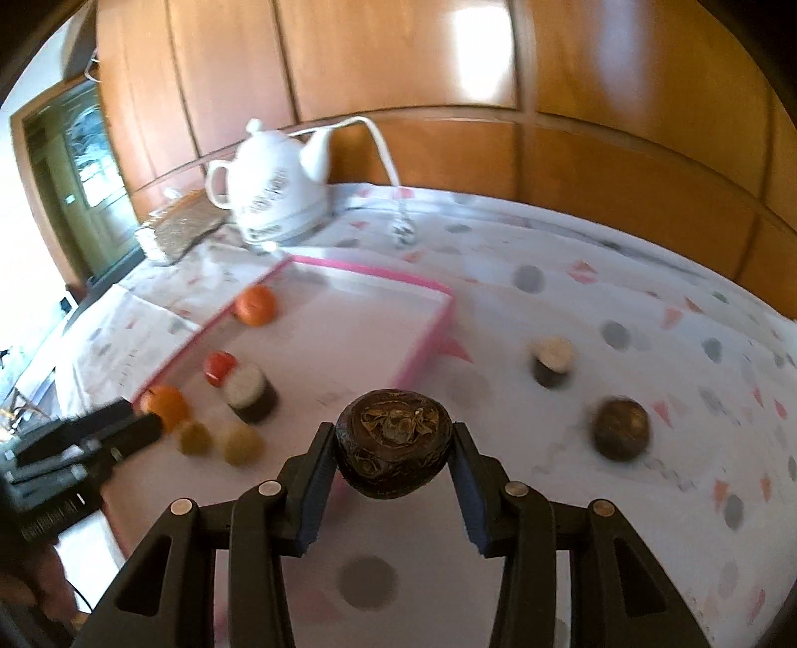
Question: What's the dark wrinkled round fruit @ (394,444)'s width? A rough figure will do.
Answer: Approx. 4 cm

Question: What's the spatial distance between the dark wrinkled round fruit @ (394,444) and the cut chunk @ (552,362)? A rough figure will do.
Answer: Approx. 15 cm

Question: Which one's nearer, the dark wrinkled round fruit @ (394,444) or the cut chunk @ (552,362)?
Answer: The dark wrinkled round fruit

